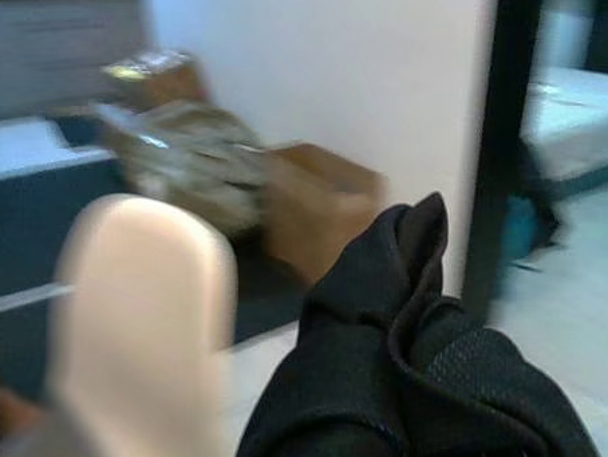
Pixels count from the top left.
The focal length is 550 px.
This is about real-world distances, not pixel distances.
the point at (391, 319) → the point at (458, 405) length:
2.3 centimetres
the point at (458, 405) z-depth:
6.5 centimetres
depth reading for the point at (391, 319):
8.6 centimetres
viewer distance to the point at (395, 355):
7.5 centimetres
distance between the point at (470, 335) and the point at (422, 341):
0.7 centimetres
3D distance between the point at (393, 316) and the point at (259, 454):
3.1 centimetres
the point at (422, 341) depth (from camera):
7.9 centimetres
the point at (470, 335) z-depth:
7.9 centimetres
